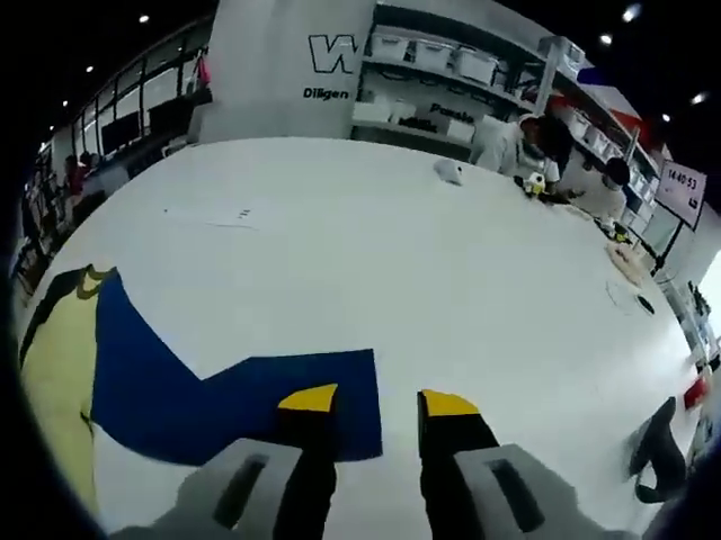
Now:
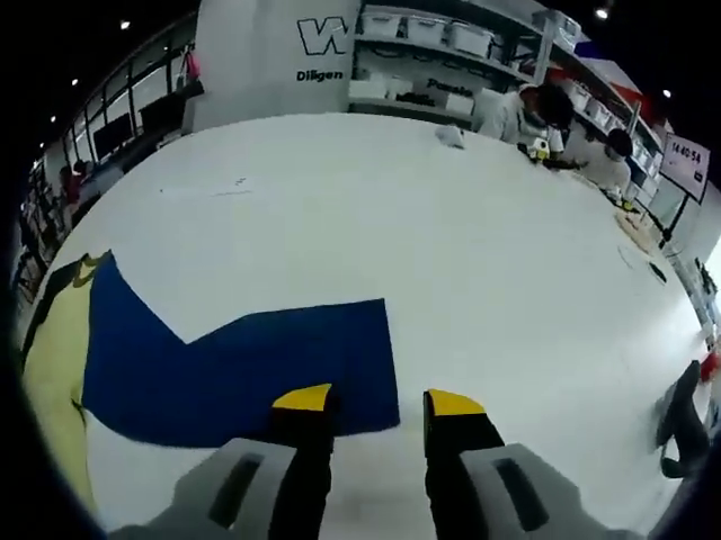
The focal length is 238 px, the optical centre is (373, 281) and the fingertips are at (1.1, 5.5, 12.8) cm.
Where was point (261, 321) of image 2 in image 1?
[264, 365]
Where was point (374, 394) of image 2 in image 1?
[363, 429]
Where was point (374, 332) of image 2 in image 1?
[364, 377]
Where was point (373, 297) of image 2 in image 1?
[364, 346]
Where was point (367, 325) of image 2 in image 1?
[358, 371]
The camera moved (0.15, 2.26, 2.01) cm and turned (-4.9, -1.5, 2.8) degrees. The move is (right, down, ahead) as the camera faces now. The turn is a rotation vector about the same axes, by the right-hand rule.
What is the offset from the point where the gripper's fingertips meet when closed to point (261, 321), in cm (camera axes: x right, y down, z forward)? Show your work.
Match in image 1: (264, 365)
Lens distortion: too large to triangulate
Estimated depth ≈ 14.7 cm
Right of the camera ≈ -7.5 cm
Down from the camera ≈ 2.7 cm
From the fingertips = (right, down, depth) − fingertips = (-7.5, 2.7, 14.7) − (1.1, 5.5, 12.8) = (-8.6, -2.8, 1.9) cm
Between the fingers? no
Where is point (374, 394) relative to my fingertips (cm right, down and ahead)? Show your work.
Match in image 1: (363, 429)
Lens distortion: too large to triangulate
Estimated depth ≈ 12.8 cm
Right of the camera ≈ 0.1 cm
Down from the camera ≈ 6.6 cm
From the fingertips = (right, down, depth) − fingertips = (0.1, 6.6, 12.8) − (1.1, 5.5, 12.8) = (-1.0, 1.1, 0.0) cm
Between the fingers? maybe
